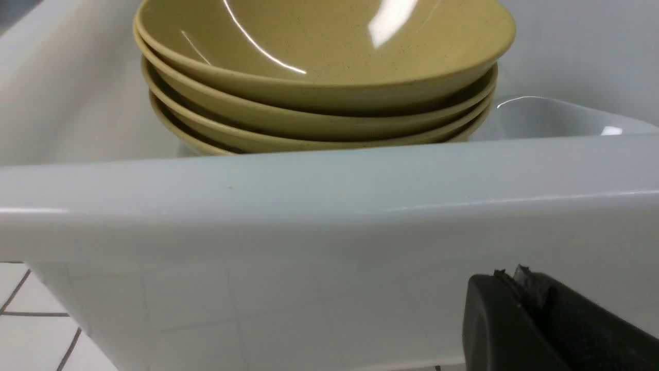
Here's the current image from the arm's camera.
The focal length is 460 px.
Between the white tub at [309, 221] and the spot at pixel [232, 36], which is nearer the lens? white tub at [309, 221]
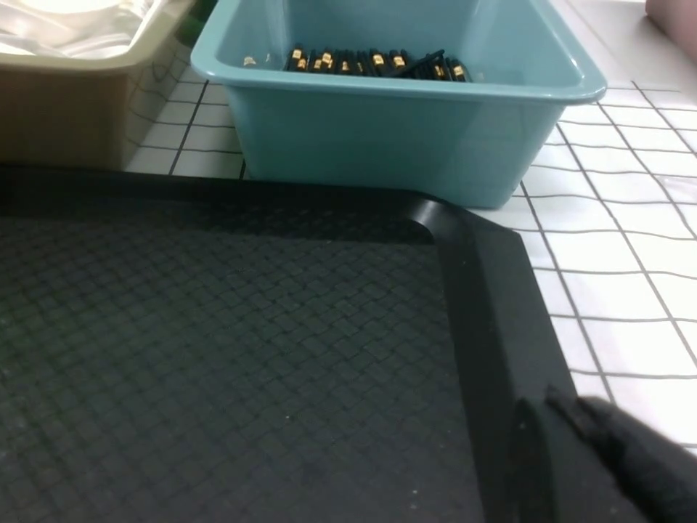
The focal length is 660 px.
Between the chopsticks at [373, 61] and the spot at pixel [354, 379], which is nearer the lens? spot at pixel [354, 379]
